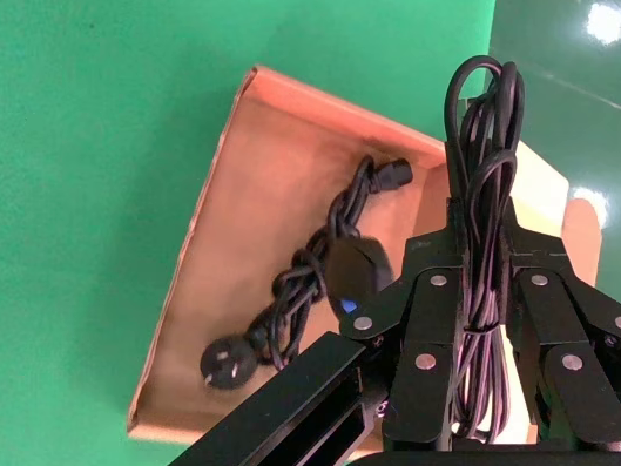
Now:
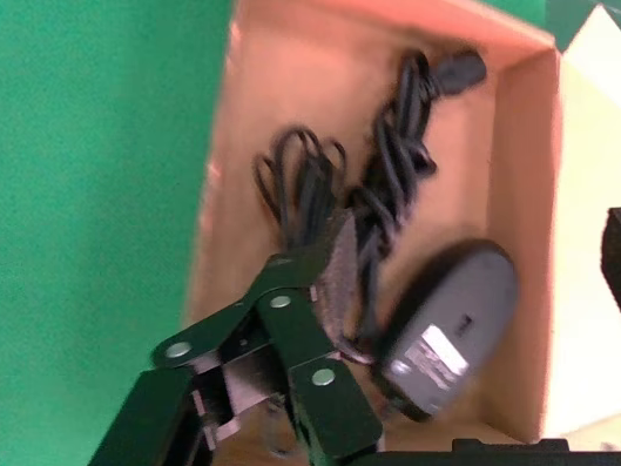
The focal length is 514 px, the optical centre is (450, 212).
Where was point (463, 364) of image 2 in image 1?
hidden
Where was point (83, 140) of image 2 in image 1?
[119, 193]
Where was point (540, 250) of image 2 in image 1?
hidden
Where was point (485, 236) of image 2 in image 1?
hidden
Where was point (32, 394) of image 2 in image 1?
[53, 353]
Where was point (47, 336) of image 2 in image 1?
[70, 316]
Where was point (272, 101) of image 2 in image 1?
[249, 179]
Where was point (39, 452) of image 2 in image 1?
[49, 392]
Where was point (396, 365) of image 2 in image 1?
hidden
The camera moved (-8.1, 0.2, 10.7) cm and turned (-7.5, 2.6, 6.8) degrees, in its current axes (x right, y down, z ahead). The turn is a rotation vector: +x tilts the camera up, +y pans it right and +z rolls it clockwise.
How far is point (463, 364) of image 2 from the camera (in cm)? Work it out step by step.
Same point in image 1: hidden, so can't triangulate
Depth by eye ≈ 28.0 cm
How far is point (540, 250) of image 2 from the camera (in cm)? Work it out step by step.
Same point in image 1: hidden, so can't triangulate
Depth by eye ≈ 30.2 cm
